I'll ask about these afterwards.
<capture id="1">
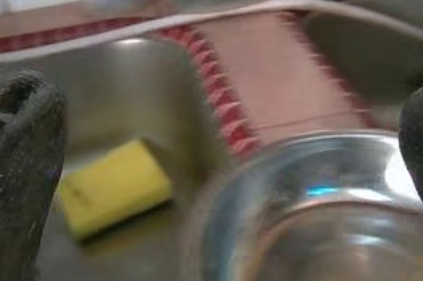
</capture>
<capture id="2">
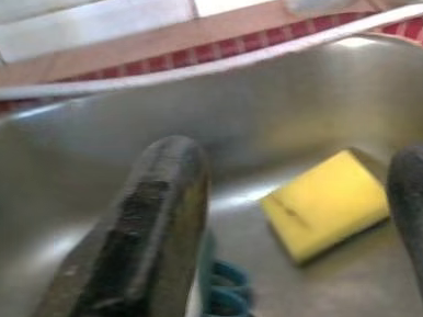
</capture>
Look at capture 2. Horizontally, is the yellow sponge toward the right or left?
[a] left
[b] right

b

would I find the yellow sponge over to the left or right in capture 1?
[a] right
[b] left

b

